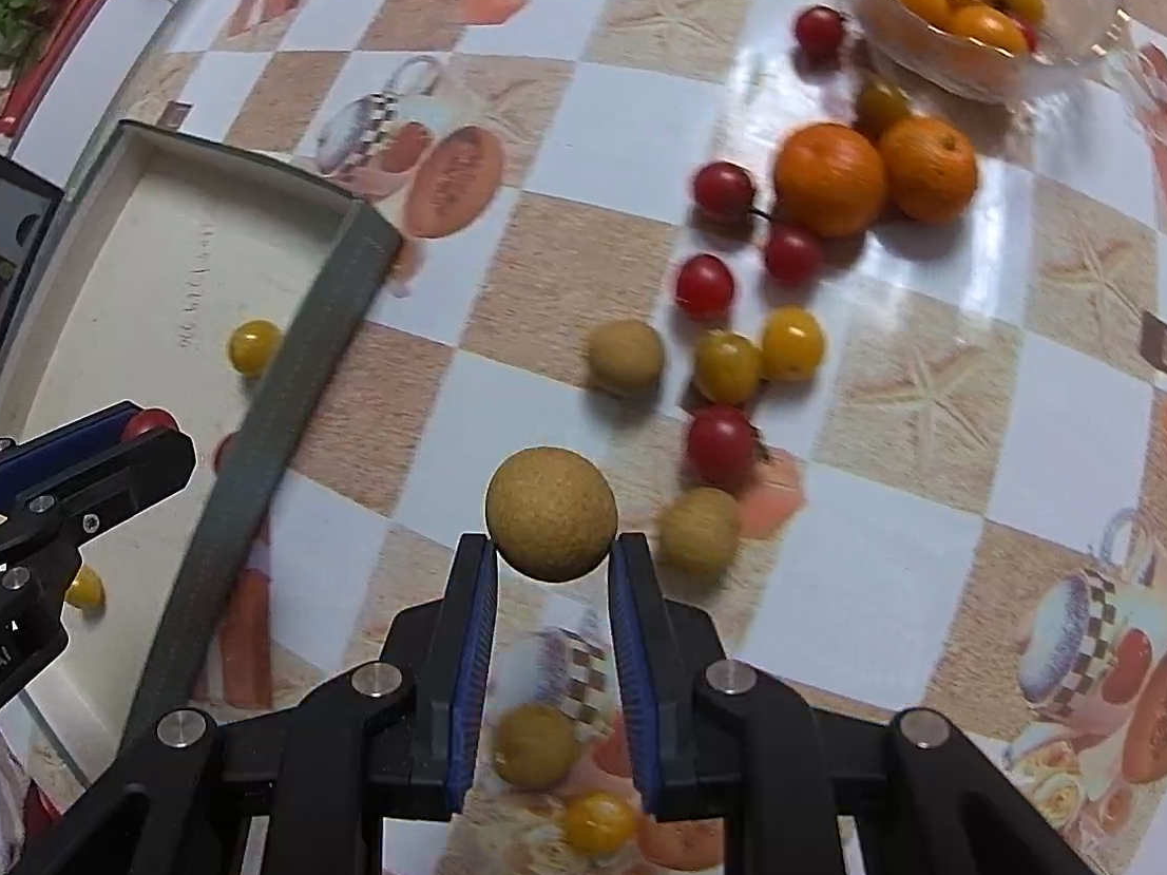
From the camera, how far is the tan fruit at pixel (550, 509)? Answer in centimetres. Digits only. 11.5
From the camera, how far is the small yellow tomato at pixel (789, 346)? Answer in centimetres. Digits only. 18.4
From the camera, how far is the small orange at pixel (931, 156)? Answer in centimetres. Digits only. 17.0
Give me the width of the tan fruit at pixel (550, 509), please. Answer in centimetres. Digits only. 2.5
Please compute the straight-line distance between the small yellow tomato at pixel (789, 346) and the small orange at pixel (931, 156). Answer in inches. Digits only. 3.1
